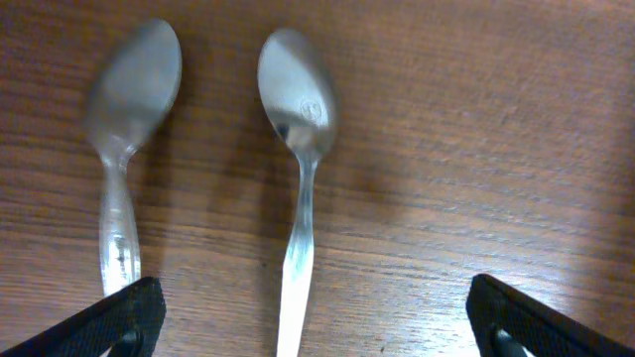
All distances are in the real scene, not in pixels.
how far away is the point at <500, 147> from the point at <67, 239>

roughly 157 mm

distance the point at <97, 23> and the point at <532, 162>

roughly 156 mm

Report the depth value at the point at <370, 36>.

roughly 107 mm

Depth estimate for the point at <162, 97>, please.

roughly 94 mm

